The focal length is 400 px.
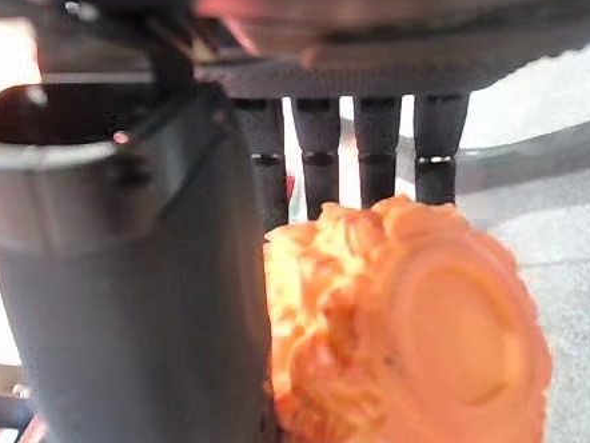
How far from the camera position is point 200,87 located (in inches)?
1.82

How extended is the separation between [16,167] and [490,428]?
9.0 cm

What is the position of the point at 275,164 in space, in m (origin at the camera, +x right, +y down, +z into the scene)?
(-0.006, -0.018, 0.127)

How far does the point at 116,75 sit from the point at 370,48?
0.103ft

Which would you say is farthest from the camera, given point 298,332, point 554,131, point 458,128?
point 554,131

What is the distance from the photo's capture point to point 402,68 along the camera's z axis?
60 millimetres

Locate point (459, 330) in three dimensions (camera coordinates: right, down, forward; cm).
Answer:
(3.6, 2.3, 8.4)

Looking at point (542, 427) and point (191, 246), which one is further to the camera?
point (542, 427)

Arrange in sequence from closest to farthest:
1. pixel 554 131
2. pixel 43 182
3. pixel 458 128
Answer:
pixel 43 182 → pixel 458 128 → pixel 554 131

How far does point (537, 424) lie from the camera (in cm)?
8.5

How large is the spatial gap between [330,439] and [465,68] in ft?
0.23

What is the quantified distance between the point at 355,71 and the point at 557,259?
56.2 centimetres

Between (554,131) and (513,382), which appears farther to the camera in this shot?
(554,131)

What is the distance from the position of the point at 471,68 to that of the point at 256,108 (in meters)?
0.06

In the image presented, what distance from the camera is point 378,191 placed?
0.437 ft

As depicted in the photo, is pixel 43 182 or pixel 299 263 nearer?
pixel 43 182

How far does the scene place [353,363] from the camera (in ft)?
0.25

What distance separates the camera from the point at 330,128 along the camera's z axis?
123mm

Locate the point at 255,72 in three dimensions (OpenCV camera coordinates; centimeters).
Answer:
(-0.6, -2.4, 6.5)

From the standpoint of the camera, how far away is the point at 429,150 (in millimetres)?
123

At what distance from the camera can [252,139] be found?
11.5cm

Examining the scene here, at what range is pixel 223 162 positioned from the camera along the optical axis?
49 mm

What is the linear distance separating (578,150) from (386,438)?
1.882 feet
